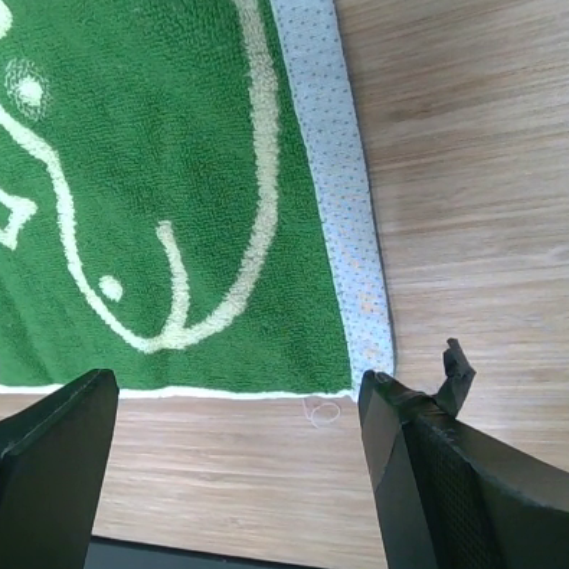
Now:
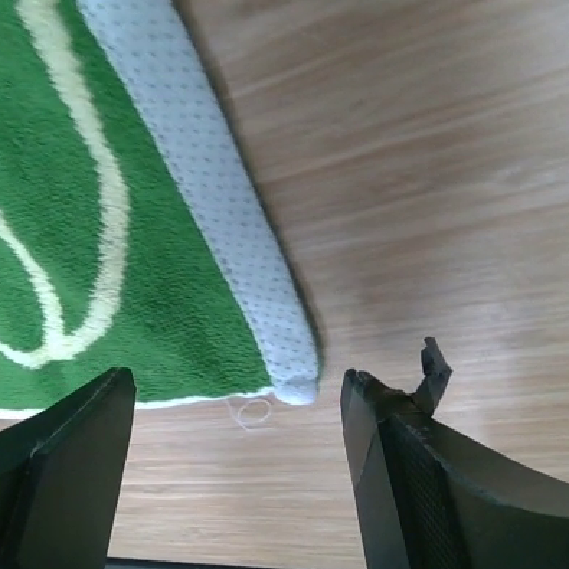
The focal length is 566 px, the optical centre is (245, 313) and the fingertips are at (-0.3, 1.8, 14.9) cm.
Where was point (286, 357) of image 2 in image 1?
[369, 366]
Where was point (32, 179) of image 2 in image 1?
[205, 202]
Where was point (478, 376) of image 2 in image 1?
[512, 401]
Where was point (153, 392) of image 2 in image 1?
[247, 384]
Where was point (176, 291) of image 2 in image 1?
[292, 303]
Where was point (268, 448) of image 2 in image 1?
[326, 447]
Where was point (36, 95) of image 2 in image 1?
[231, 145]
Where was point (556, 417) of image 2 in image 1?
[567, 441]
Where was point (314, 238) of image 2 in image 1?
[410, 278]
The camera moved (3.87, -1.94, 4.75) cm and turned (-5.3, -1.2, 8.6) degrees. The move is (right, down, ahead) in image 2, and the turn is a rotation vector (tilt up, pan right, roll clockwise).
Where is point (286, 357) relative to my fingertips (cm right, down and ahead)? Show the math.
In image 1: (369, 366)
Lens distortion: small
Corrected for the turn = (369, 366) rotated by (5.3, 1.2, -8.6) degrees = (384, 294)
Parallax in x = 384 - 286 = 98 px
Pixels from centre = 384 - 245 = 139 px
Depth = (focal length × move right - pixels from centre × move ahead) / parallax = (566 × 3.87 - 139 × 4.75) / 98 = (2190.42 - 660.25) / 98 = 1530.17 / 98 = 15.6 cm
Right of the camera = (x - centre x) × depth / focal length = (286 - 245) × 15.6 / 566 = 1.1 cm
Down from the camera = (y - centre y) × depth / focal length = (357 - 313) × 15.6 / 566 = 1.2 cm
Offset = (right, down, depth) - fingertips = (1.1, 1.2, 15.6) - (-0.3, 1.8, 14.9) = (1.4, -0.6, 0.7) cm
If I closed now, would that point be between the fingertips? maybe
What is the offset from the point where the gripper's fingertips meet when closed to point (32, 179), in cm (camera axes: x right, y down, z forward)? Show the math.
In image 1: (205, 202)
Lens distortion: small
Corrected for the turn = (205, 202) rotated by (5.3, 1.2, -8.6) degrees = (196, 153)
Parallax in x = 196 - 32 = 164 px
Pixels from centre = 196 - 245 = -49 px
Depth = (focal length × move right - pixels from centre × move ahead) / parallax = (566 × 3.87 - (-49) × 4.75) / 164 = (2190.42 - (-232.75)) / 164 = 2423.17 / 164 = 14.8 cm
Right of the camera = (x - centre x) × depth / focal length = (32 - 245) × 14.8 / 566 = -5.6 cm
Down from the camera = (y - centre y) × depth / focal length = (179 - 313) × 14.8 / 566 = -3.5 cm
Offset = (right, down, depth) - fingertips = (-5.6, -3.5, 14.8) - (-0.3, 1.8, 14.9) = (-5.3, -5.3, -0.1) cm
If I closed now, would that point be between the fingertips? no
